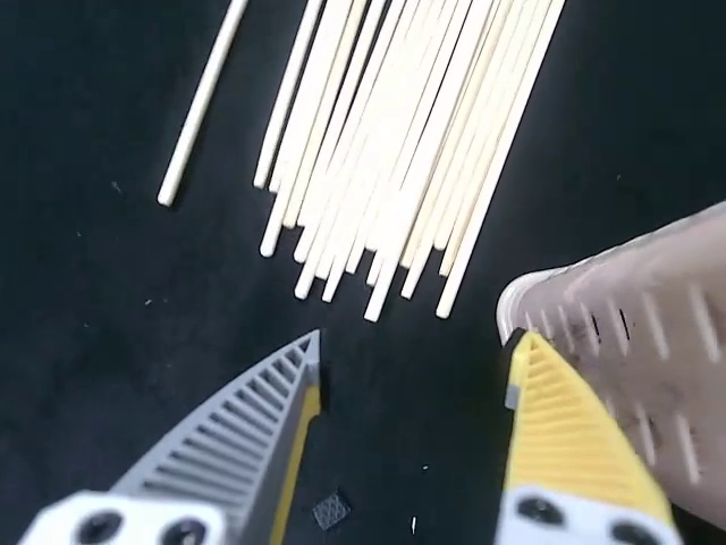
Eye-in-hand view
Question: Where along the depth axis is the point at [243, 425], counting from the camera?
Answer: 0.097 metres.

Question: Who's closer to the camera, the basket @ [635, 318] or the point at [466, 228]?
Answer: The basket @ [635, 318].

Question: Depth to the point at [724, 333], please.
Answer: 0.095 metres.

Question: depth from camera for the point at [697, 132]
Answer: 0.234 metres.

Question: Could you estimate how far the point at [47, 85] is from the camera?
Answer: 0.233 metres.

